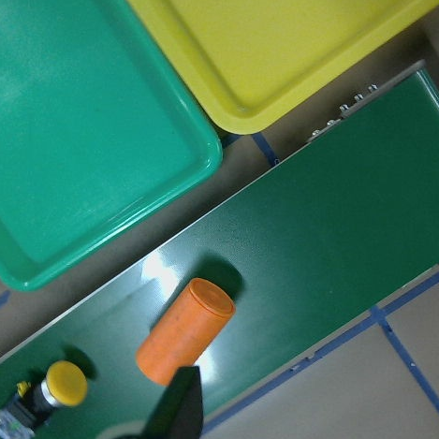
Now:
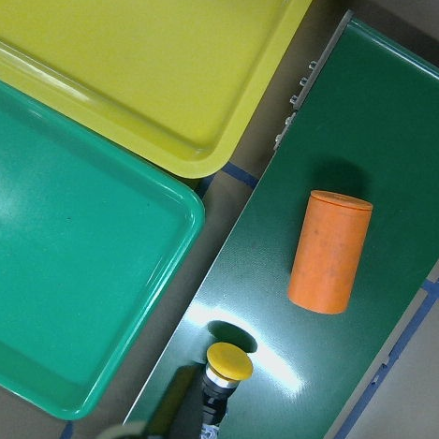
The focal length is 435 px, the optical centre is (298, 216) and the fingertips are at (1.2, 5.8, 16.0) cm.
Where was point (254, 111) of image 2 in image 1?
[304, 100]
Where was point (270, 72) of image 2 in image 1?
[332, 75]
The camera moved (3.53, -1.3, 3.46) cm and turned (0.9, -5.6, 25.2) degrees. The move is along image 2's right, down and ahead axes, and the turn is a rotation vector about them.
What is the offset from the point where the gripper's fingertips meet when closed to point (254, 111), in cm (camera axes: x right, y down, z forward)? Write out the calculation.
In image 1: (304, 100)
Lens distortion: small
Without the rotation = (304, 100) rotated by (-0.9, 5.6, -25.2) degrees = (297, 106)
Disparity in x = 297 − 254 = 43 px
Pixels from centre = 297 − 298 = -1 px
Depth = (focal length × move right − pixels from centre × move ahead) ÷ disparity = (435 × 3.53 − (-1) × 3.46) ÷ 43 = (1535.55 − (-3.46)) ÷ 43 = 1539.01 ÷ 43 = 35.8 cm
Right of the camera = (x − centre x) × depth ÷ focal length = (254 − 298) × 35.8 ÷ 435 = -3.6 cm
Down from the camera = (y − centre y) × depth ÷ focal length = (111 − 216) × 35.8 ÷ 435 = -8.6 cm
From the fingertips = (right, down, depth) − fingertips = (-3.6, -8.6, 35.8) − (1.2, 5.8, 16.0) = (-4.8, -14.4, 19.8) cm
Would the fingertips close on that exact spot? no
